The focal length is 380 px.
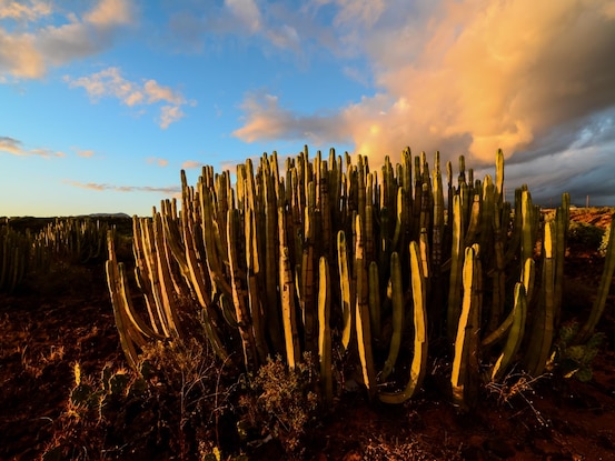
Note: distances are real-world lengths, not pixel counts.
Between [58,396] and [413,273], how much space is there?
3616mm

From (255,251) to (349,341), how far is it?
1105 mm

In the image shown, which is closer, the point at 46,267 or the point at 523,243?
the point at 523,243

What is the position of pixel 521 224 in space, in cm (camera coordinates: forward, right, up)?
(366, 202, 5)

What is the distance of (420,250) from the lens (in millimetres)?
3293

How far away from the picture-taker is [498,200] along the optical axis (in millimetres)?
3930

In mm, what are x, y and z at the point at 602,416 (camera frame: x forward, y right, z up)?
(3237, 2462, -1552)

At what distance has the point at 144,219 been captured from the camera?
433 centimetres

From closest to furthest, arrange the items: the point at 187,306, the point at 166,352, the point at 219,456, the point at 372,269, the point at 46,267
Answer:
the point at 219,456 < the point at 372,269 < the point at 166,352 < the point at 187,306 < the point at 46,267

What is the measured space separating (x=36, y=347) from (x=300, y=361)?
407cm

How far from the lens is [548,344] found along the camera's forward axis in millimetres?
3306

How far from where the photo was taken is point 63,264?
31.3 feet

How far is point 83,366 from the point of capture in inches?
174

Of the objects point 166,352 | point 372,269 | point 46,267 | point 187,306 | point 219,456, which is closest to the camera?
point 219,456

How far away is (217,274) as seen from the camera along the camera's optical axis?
366 cm

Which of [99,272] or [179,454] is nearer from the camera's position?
[179,454]

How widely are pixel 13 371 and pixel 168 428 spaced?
2651 millimetres

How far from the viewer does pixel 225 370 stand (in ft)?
12.0

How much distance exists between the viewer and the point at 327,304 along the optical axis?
2964 millimetres

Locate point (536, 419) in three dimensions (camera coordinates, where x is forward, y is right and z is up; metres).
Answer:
(3.12, 1.85, -1.53)

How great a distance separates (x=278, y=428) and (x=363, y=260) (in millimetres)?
1415
